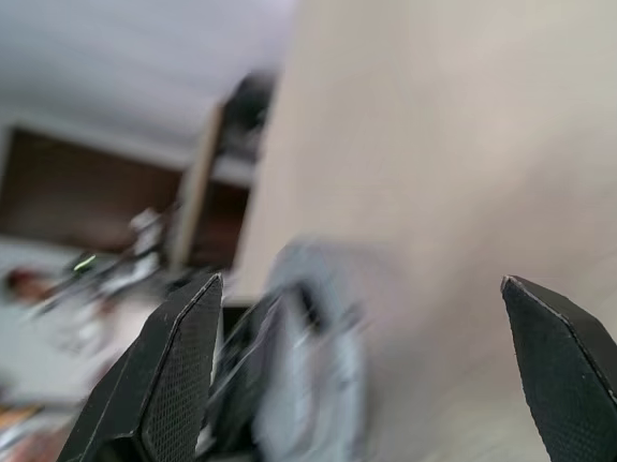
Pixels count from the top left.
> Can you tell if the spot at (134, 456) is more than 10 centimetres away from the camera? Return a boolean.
false
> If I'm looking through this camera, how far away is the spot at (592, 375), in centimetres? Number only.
6.9
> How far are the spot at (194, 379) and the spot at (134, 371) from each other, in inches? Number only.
0.6
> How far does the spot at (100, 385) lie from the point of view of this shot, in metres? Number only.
0.068
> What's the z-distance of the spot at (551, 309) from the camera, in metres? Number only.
0.083
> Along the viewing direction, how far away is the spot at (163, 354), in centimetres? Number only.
7.1
